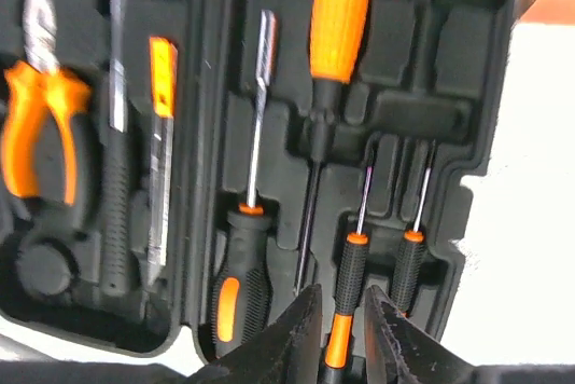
Q: The thin screwdriver seen at (240, 304) to the right of fingertips? Write 1 for yes and 0 for no.
A: 0
Q: If the thin screwdriver seen at (240, 304) were picked up and set down at the pliers seen at (42, 88), which way would it have moved across the image: left or right?
A: Left
Q: Would you say my fingertips are to the left of the thin metal shaft seen at (269, 24)? Write 1 for yes and 0 for no.
A: 0
Q: Up or down in the image: which way must the pliers seen at (42, 88) move to reach the thin screwdriver seen at (240, 304)?
A: Down
Q: Which direction in the image, down or up, should the pliers seen at (42, 88) be moved toward the thin metal shaft seen at (269, 24)?
A: Up
